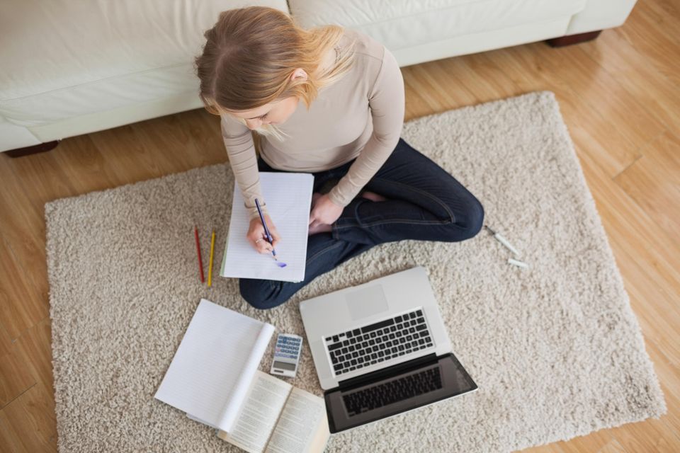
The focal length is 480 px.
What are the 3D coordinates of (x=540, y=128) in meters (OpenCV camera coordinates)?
(0.63, -0.31, 1.51)

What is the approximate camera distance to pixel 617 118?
1526mm

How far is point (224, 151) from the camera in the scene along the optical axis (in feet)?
5.01

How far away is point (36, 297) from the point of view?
4.64 ft

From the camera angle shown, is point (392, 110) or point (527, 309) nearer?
point (392, 110)

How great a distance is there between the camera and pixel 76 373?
4.42 ft

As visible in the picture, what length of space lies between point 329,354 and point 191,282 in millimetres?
455

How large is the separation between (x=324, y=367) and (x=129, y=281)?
2.04 ft

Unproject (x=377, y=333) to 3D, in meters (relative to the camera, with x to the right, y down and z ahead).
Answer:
(0.10, 0.29, 1.30)

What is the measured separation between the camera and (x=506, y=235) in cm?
142

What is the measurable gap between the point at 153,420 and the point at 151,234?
0.52m

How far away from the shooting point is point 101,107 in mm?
1262

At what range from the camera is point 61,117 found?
4.14 feet

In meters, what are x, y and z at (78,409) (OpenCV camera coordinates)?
(-0.72, 0.50, 1.32)

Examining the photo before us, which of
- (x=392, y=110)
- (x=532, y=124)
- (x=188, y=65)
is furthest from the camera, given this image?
(x=532, y=124)

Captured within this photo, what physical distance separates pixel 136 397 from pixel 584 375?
123 cm

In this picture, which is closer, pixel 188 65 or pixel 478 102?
pixel 188 65

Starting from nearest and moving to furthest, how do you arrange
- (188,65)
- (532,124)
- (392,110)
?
(392,110) → (188,65) → (532,124)

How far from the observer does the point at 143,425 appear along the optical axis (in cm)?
130

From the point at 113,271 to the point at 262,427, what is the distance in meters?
0.63

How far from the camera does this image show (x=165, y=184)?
4.85 feet

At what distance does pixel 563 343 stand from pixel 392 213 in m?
0.61
